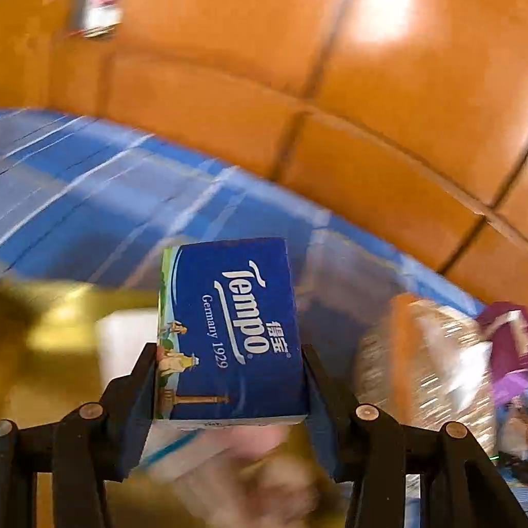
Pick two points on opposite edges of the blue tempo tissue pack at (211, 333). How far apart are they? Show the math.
Actual size ≈ 4.8 cm
Edges: (158, 336), (297, 329)
Size in pixels = √((297 - 158)² + (336 - 329)²) = 139 px
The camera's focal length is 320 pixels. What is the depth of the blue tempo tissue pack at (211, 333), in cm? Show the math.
Distance = focal length × actual size / size in pixels = 320 × 4.8 / 139 = 11.1 cm
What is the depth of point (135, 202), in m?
0.404
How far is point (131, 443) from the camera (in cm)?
6.9
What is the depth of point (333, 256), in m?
0.432
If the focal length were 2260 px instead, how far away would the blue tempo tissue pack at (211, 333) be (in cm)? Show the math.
Distance = focal length × actual size / size in pixels = 2260 × 4.8 / 139 = 78.0 cm
